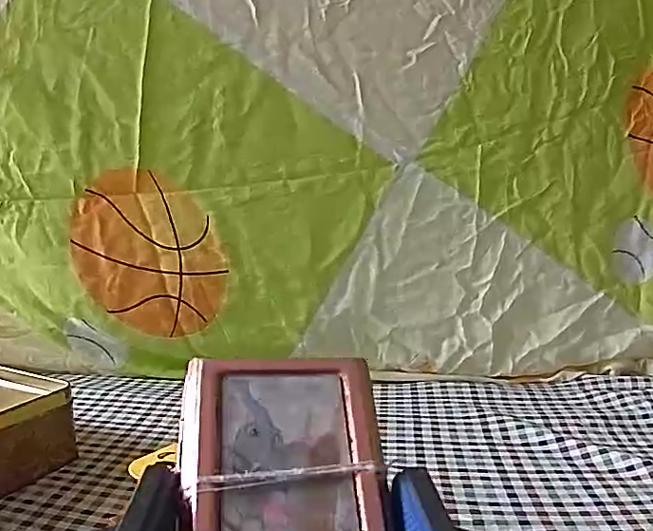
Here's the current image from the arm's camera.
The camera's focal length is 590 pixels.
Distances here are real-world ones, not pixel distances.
1. Point (476, 438) from point (632, 364), distance?
approximately 9.4 inches
2. Point (347, 243) from point (584, 256), distance?
approximately 9.2 inches
3. Point (60, 12) from point (243, 155), distance?
approximately 9.5 inches
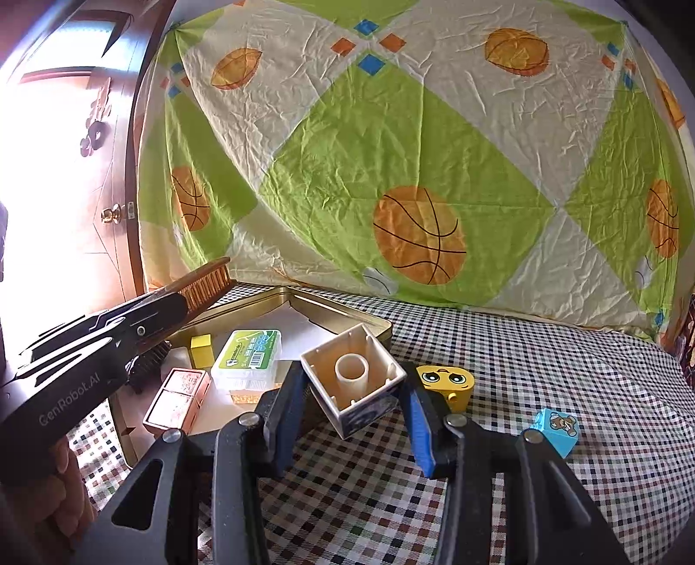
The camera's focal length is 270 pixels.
4. Point (140, 394) from point (319, 388), distance?
approximately 9.4 inches
5. Point (233, 184) from point (378, 178), distance?
approximately 12.1 inches
6. Point (461, 125) from point (369, 408), distance?
approximately 16.5 inches
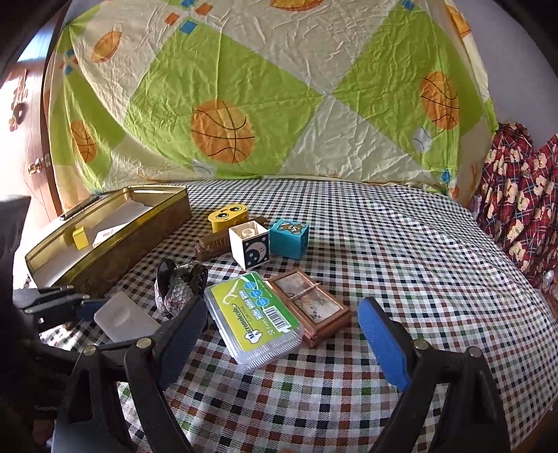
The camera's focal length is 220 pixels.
7. Point (424, 154) from point (430, 123), distance?
approximately 3.3 inches
8. Point (425, 261) from point (198, 96), distance?
approximately 21.1 inches
9. Point (267, 381) from point (142, 272), distance?
approximately 7.4 inches
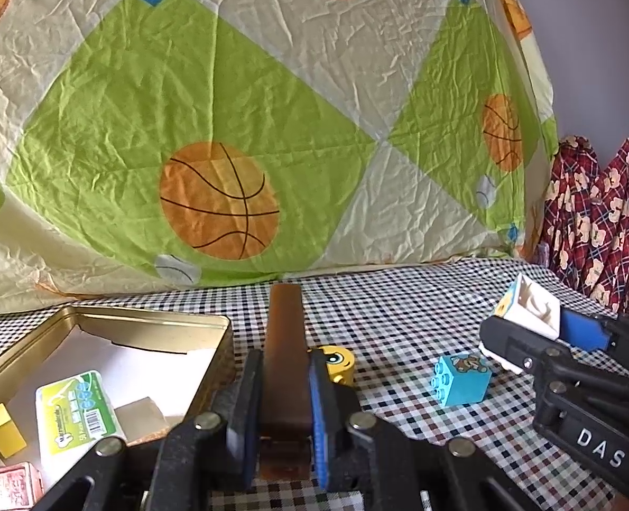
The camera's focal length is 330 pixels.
10. Point (191, 434) from point (181, 220), distance?
approximately 14.0 inches
11. Point (315, 371) from point (51, 53), distance?
approximately 18.5 inches
12. Point (366, 140) from point (387, 216), distance?
approximately 4.8 inches
